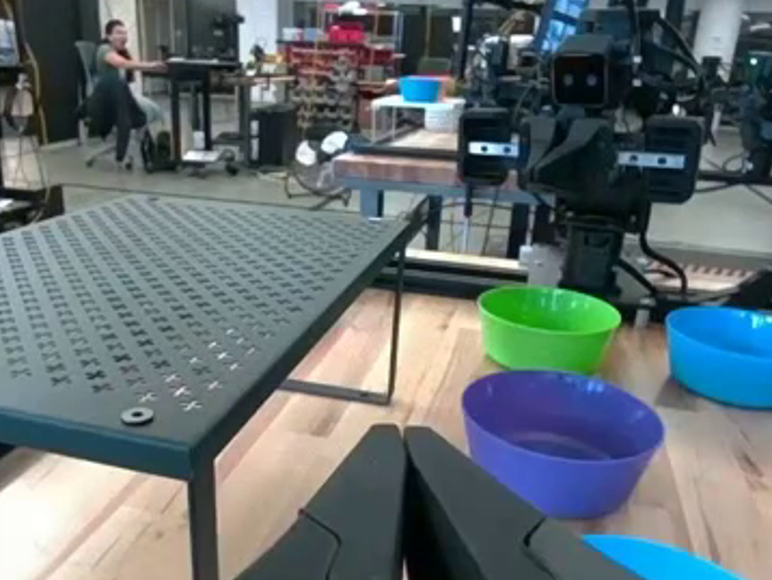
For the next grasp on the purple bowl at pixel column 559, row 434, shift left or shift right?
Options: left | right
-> right
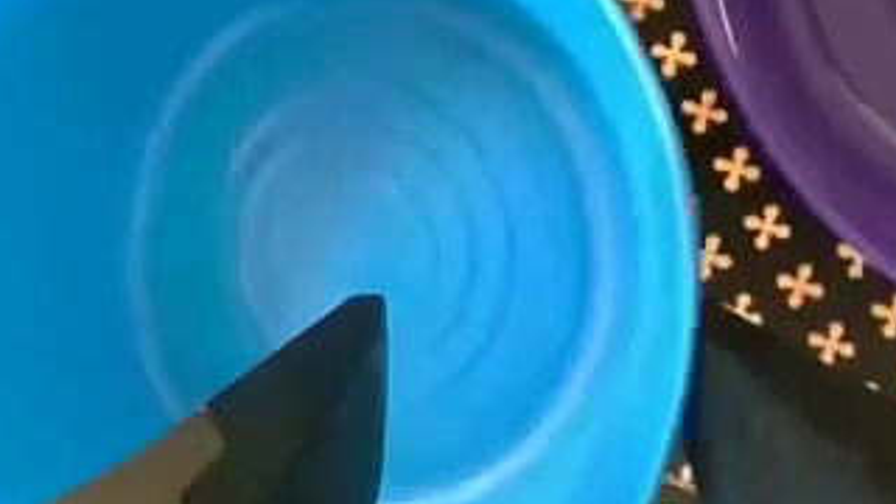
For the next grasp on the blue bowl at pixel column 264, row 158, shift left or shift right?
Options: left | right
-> left
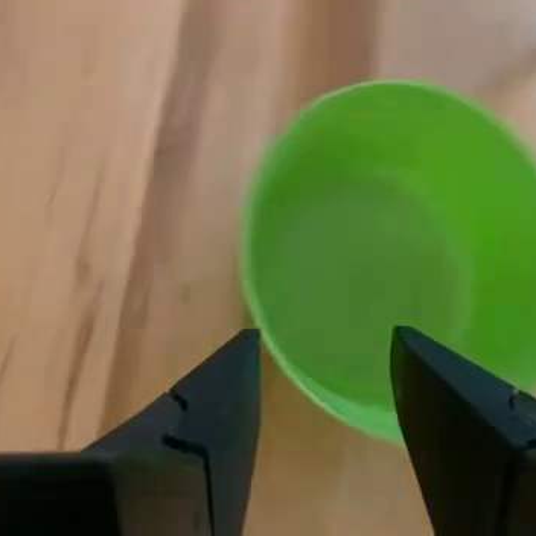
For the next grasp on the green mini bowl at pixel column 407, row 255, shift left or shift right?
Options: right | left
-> right
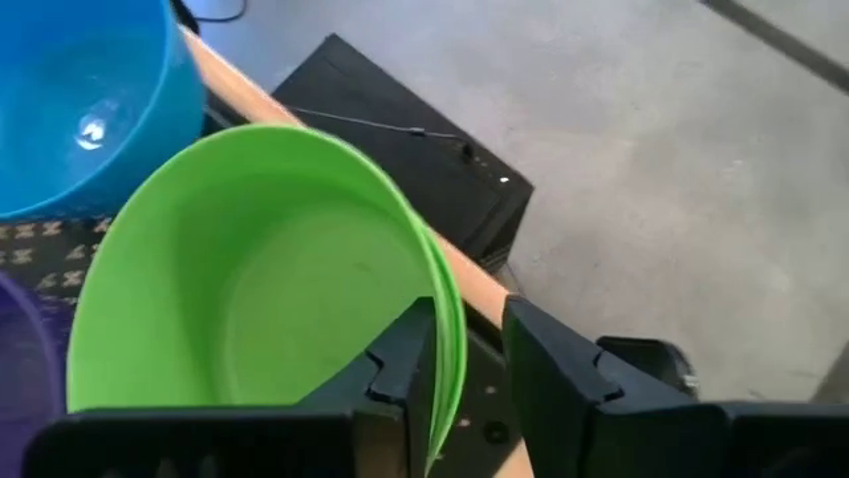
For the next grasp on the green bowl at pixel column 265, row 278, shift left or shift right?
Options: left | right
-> left
